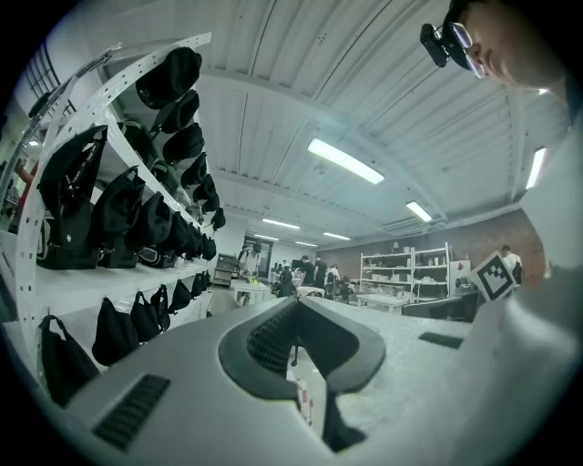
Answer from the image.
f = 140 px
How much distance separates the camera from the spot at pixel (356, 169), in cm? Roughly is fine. ~163 centimeters
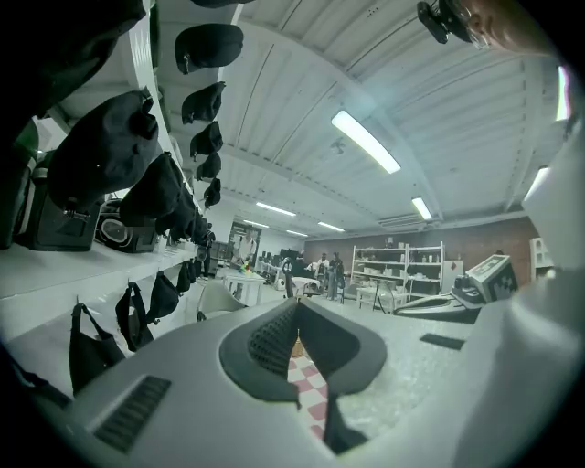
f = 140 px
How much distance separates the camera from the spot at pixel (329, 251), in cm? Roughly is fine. ~512 centimeters
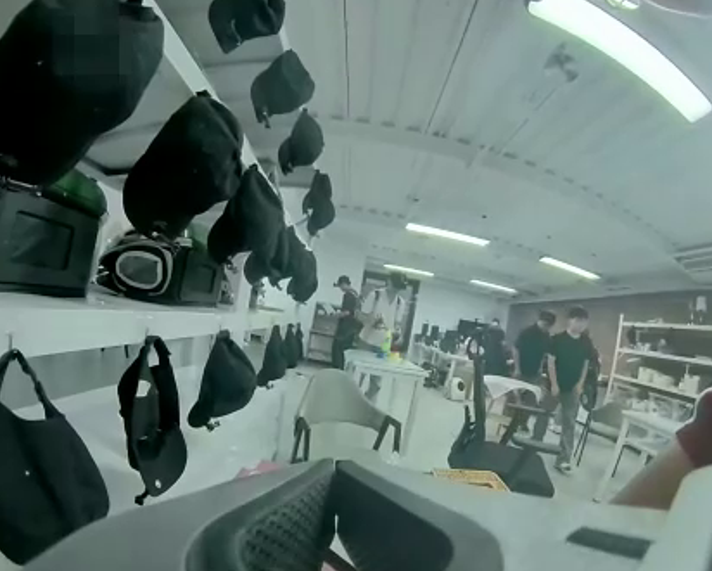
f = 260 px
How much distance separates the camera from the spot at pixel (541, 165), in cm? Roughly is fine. ~229 centimeters
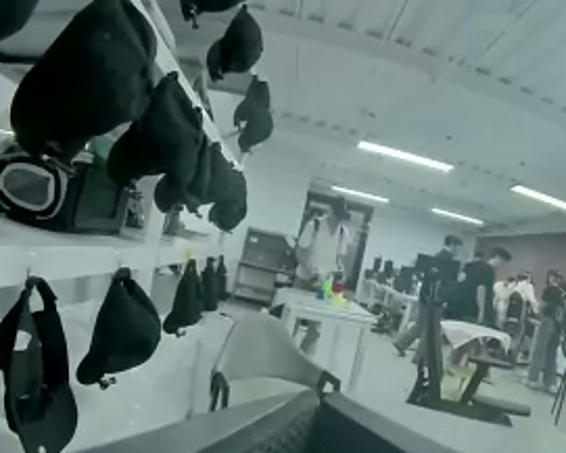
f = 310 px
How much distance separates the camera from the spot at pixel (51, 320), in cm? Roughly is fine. ~39 centimeters
